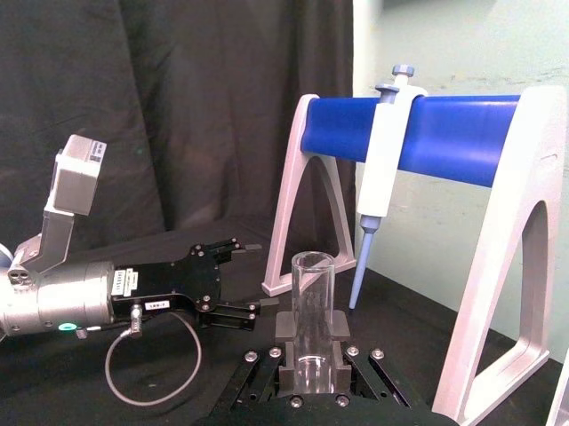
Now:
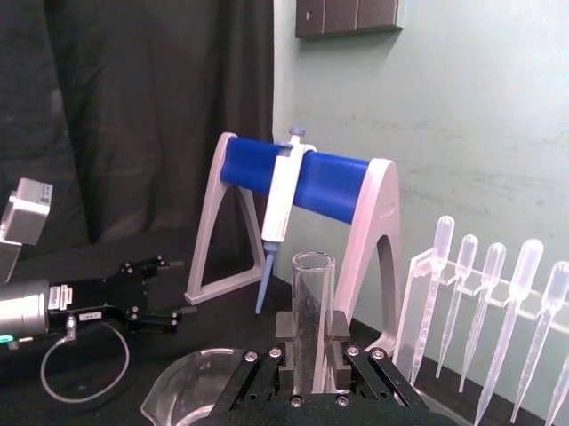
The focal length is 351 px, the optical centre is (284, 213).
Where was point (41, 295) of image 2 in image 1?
[103, 278]
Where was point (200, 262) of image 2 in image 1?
[279, 248]
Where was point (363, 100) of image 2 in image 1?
[466, 55]
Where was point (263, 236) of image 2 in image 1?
[360, 210]
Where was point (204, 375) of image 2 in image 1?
hidden
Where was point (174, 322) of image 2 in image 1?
[252, 316]
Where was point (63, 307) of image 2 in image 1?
[127, 293]
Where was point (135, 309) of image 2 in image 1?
[206, 298]
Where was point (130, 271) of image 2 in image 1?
[201, 254]
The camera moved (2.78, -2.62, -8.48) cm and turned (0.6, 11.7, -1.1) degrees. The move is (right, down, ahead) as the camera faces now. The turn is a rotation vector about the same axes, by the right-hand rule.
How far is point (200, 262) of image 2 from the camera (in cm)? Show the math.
In image 1: (279, 248)
Lens distortion: small
With the camera's turn undone = (279, 248) rotated by (-0.6, -11.7, 1.1) degrees = (205, 252)
Shift in y = 252 - 262 = -10 px
Pixels from centre = 252 - 213 = 39 px
Depth = (focal length * move down - pixels from centre * move ahead) / shift = (351 * (-2.62) - 39 * (-8.48)) / (-10) = (-919.62 - (-330.72)) / (-10) = -588.9 / (-10) = 58.9 cm
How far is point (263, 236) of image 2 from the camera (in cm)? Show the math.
In image 1: (360, 210)
Lens distortion: small
With the camera's turn undone = (360, 210) rotated by (-0.6, -11.7, 1.1) degrees = (287, 214)
Shift in x = 287 - 263 = 24 px
Pixels from centre = 287 - 284 = 3 px
Depth = (focal length * move right - pixels from centre * move ahead) / shift = (351 * 2.78 - 3 * (-8.48)) / 24 = (975.78 - (-25.44)) / 24 = 1001.22 / 24 = 41.7 cm
